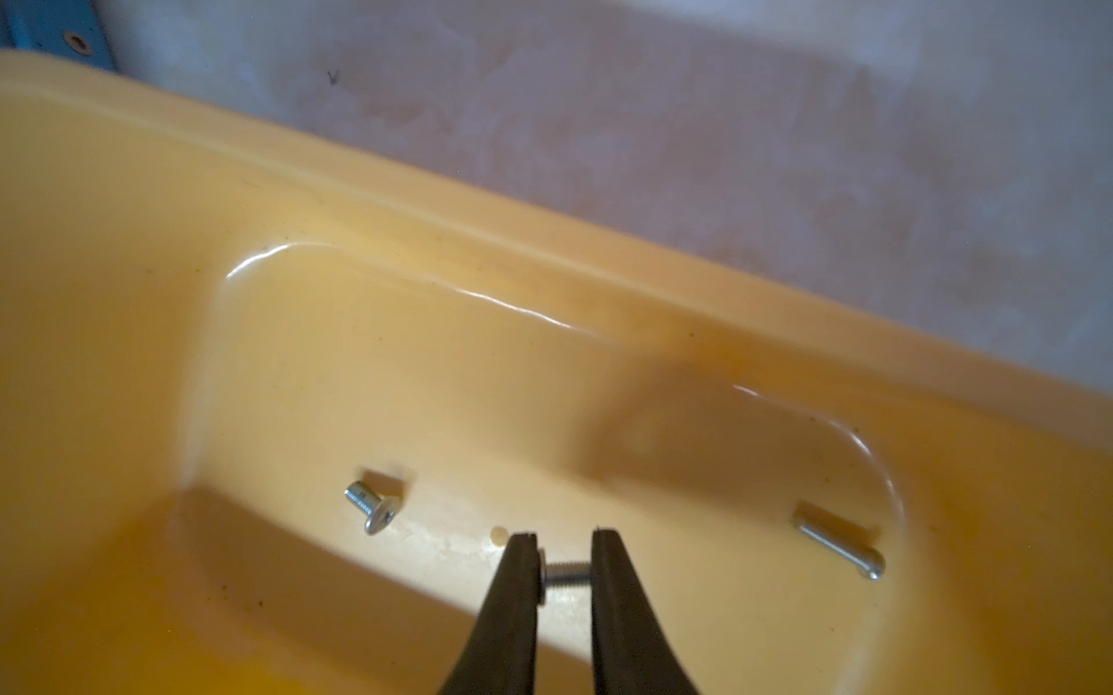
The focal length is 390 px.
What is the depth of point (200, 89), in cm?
13.2
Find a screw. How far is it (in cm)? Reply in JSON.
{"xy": [380, 508], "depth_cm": 12.9}
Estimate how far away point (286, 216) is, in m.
0.116
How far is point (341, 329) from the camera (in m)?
0.126
